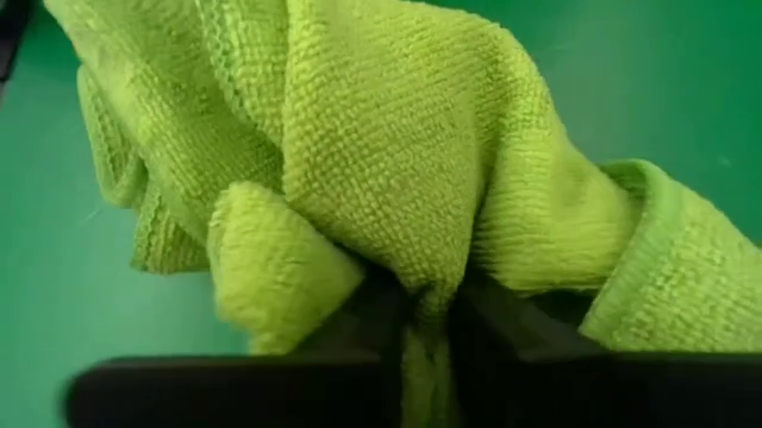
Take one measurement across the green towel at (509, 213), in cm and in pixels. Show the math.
Physical span ≈ 14.4 cm
Opposite edges: (137, 213), (720, 213)
Span in pixels = 720 - 137 = 583 px
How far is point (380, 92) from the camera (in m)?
0.082
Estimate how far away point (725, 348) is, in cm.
7.8
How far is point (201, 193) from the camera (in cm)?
9.0
